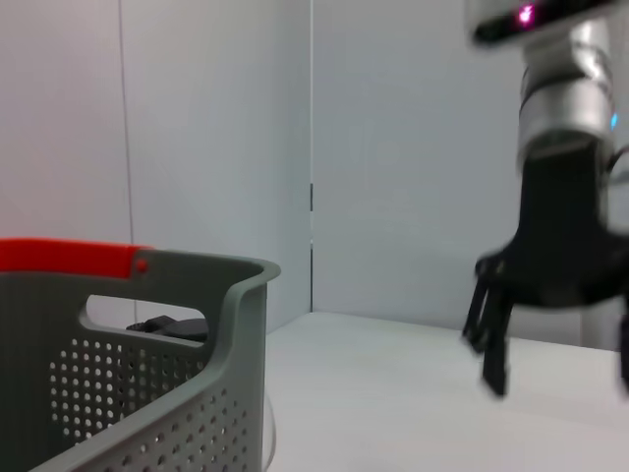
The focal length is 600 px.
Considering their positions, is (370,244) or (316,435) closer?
(316,435)

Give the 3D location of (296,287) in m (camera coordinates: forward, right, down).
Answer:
(0.907, -0.018, 0.072)

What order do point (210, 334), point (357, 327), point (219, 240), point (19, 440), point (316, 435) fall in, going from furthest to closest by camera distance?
point (357, 327)
point (219, 240)
point (316, 435)
point (19, 440)
point (210, 334)

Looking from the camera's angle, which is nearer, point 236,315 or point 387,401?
point 236,315

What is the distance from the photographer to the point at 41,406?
453 mm

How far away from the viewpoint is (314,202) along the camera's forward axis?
0.932 m

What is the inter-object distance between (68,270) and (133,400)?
4.12 inches

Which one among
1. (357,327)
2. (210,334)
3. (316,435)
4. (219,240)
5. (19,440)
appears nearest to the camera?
(210,334)

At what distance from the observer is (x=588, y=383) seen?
25.74 inches

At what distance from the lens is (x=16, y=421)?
451 mm

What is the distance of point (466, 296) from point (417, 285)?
0.071 metres

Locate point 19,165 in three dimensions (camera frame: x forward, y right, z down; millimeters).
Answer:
(474, -226, -59)

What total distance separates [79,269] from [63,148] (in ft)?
0.435

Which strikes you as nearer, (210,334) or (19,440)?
(210,334)

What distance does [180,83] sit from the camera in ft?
2.115

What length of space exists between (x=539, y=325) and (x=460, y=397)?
0.888 feet

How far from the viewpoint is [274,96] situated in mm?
823

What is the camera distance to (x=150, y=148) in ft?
1.989

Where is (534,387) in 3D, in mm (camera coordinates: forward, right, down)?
(639, 239, 156)

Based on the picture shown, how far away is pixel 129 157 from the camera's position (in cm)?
58.1

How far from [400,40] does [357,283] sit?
0.360 m

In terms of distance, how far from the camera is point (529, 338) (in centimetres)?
83.2

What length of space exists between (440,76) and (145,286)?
0.579m
